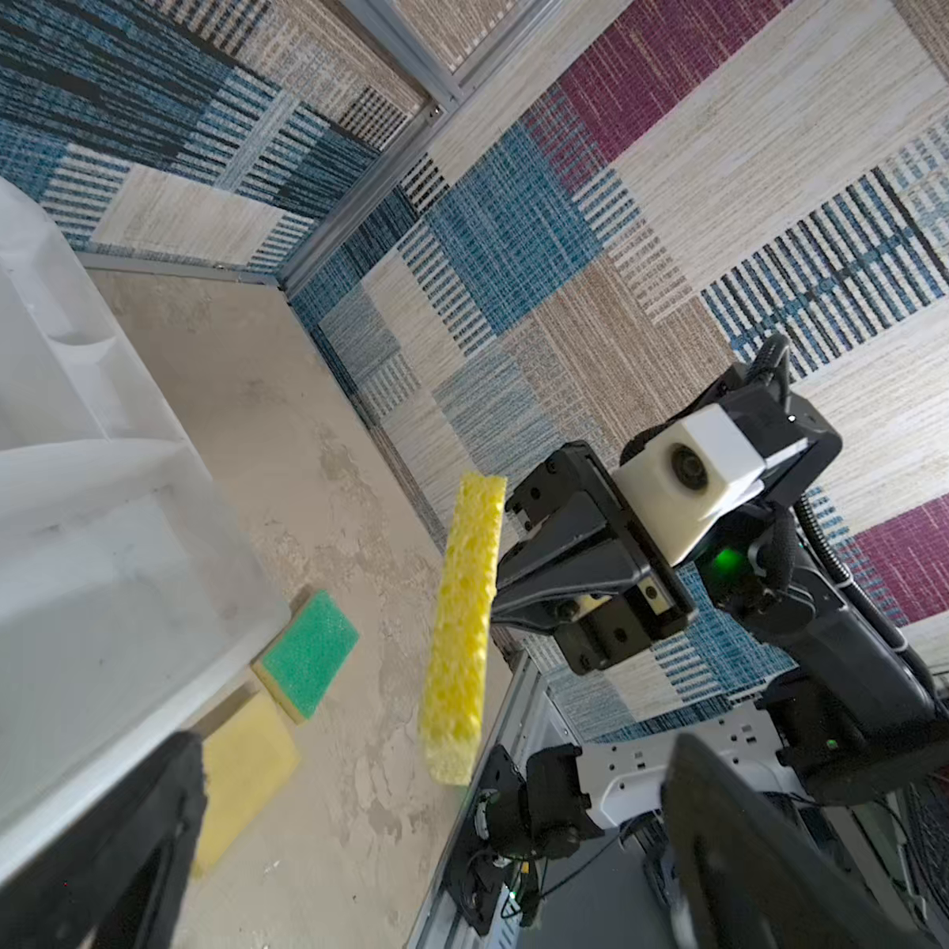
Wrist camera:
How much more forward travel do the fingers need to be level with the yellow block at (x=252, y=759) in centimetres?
Close to 22.3 cm.
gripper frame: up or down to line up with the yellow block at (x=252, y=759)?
Move the gripper down.
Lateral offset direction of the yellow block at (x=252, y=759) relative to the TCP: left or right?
Left, as far as I can tell.
